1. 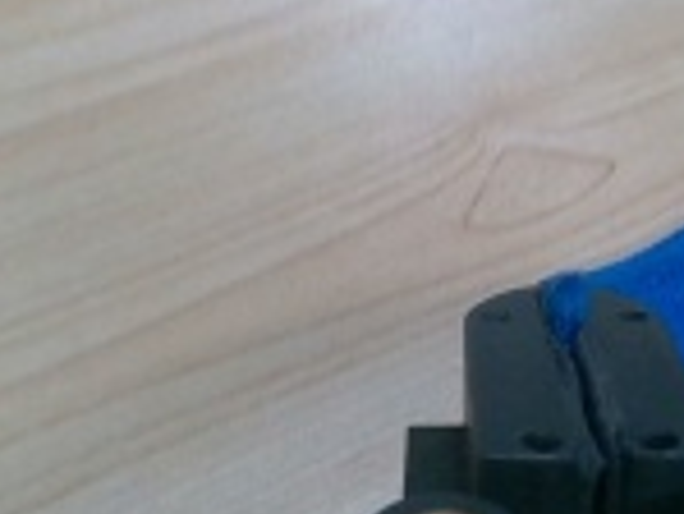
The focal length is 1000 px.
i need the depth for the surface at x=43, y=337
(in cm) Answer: ~15.2 cm.
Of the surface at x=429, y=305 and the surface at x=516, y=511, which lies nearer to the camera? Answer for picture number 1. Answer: The surface at x=516, y=511.
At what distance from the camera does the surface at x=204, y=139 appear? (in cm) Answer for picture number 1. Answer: ~17.5 cm.
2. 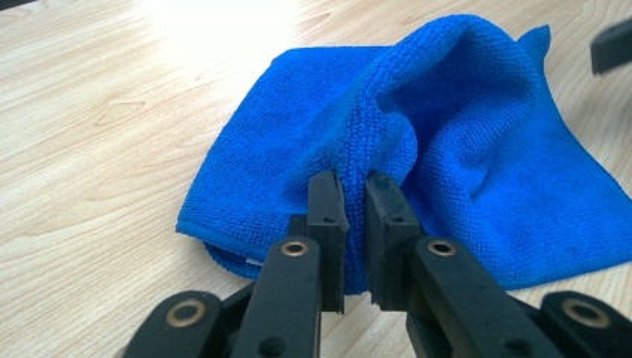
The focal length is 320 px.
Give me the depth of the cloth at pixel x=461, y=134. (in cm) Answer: ~14.2 cm.
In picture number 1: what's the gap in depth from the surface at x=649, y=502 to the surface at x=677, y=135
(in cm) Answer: ~10.3 cm.
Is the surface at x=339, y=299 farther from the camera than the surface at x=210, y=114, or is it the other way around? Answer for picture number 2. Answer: The surface at x=210, y=114.
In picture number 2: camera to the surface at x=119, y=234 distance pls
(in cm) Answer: ~15.7 cm.
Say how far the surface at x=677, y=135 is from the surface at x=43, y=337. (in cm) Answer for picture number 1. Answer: ~11.4 cm.
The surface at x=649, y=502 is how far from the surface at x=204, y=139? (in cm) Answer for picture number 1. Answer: ~11.6 cm.
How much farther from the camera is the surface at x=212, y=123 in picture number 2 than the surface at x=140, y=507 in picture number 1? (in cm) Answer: 6.5 cm.
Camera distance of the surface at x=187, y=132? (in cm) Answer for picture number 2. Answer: ~19.7 cm.
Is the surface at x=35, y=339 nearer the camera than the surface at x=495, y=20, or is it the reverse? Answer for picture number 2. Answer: The surface at x=35, y=339.
